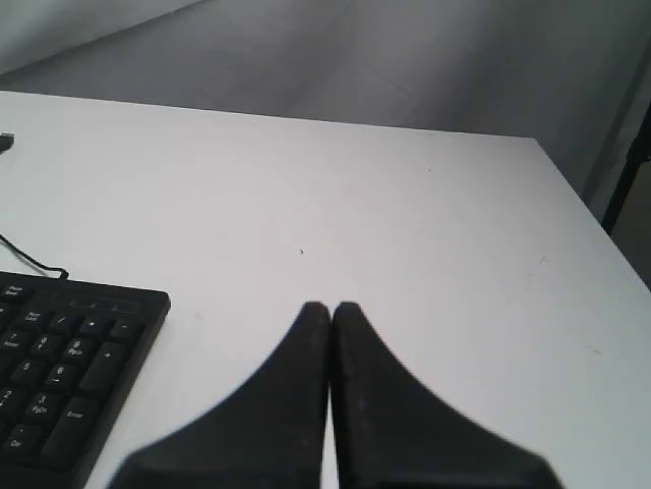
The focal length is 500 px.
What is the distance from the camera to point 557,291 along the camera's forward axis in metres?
0.417

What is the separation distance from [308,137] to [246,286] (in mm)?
294

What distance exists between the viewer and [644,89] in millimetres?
821

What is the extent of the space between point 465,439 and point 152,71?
0.945 m

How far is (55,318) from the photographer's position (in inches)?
12.07

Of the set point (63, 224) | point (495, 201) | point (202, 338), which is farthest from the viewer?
point (495, 201)

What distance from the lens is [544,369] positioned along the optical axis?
34.7 cm

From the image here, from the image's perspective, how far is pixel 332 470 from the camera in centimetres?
27.5

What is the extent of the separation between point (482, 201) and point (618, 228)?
1.469 feet

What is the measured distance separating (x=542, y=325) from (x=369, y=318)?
132 mm

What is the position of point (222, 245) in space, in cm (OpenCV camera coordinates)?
(-8.8, 1.7, 43.2)

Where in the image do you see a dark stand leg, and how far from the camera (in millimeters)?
(630, 174), 804 millimeters

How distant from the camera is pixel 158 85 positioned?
35.82 inches

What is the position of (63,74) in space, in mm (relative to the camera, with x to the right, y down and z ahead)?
(-465, -267, 902)

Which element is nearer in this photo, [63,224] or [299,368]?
[299,368]

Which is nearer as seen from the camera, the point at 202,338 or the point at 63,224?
the point at 202,338

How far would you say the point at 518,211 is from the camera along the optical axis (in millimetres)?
520

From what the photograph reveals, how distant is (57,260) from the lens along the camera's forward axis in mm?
398
